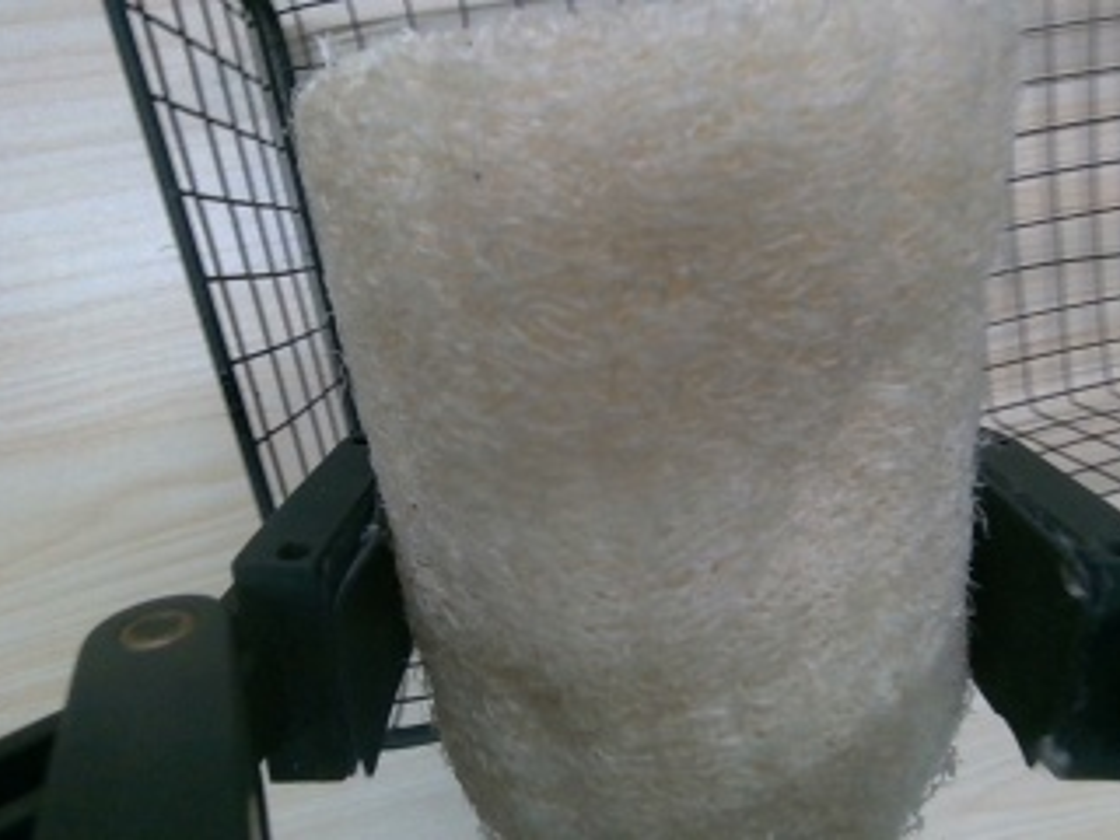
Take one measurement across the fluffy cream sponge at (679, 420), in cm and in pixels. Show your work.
Real size ≈ 5.2 cm
Opposite edges: (365, 420), (974, 420)
Size in the image = 974 - 365 = 609 px
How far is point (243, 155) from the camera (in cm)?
18.3
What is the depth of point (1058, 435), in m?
0.233
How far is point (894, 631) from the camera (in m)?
0.066
